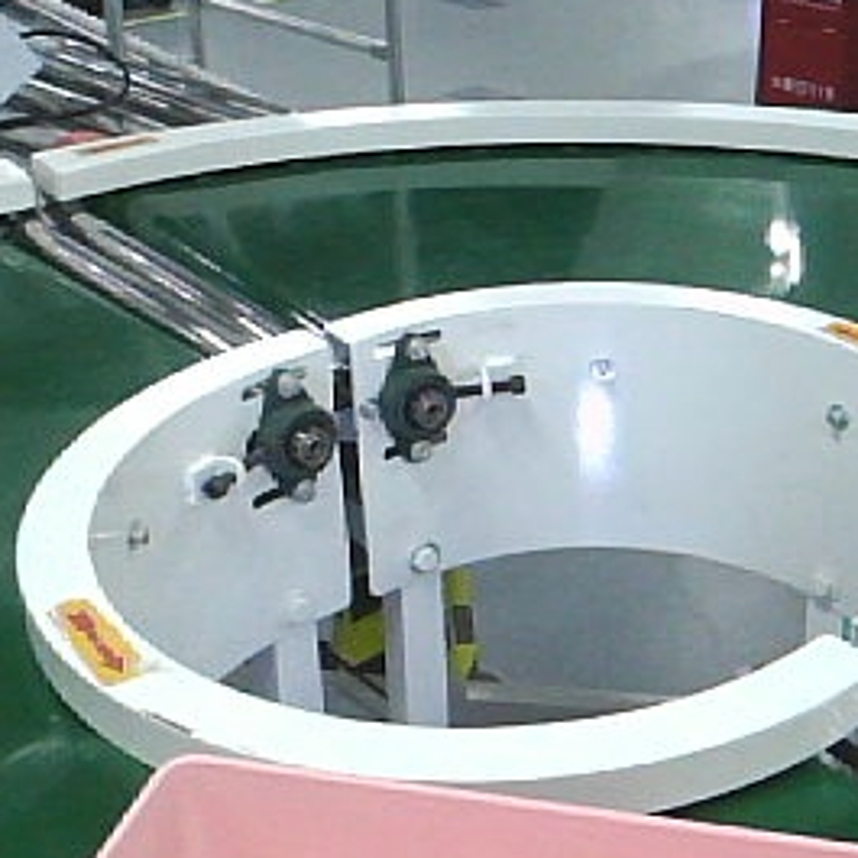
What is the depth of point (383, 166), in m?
1.73
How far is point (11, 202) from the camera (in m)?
1.55
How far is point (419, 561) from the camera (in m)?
1.31
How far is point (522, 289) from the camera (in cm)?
128.0
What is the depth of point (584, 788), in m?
0.75
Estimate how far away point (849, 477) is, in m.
1.22
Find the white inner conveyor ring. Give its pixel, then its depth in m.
(600, 535), 1.356 m
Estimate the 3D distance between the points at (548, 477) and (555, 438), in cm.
3.7
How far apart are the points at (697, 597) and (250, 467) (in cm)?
133.5
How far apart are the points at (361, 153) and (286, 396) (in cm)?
62.6
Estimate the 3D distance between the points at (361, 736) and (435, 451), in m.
0.53
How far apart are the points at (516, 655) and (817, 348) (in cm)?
110.9
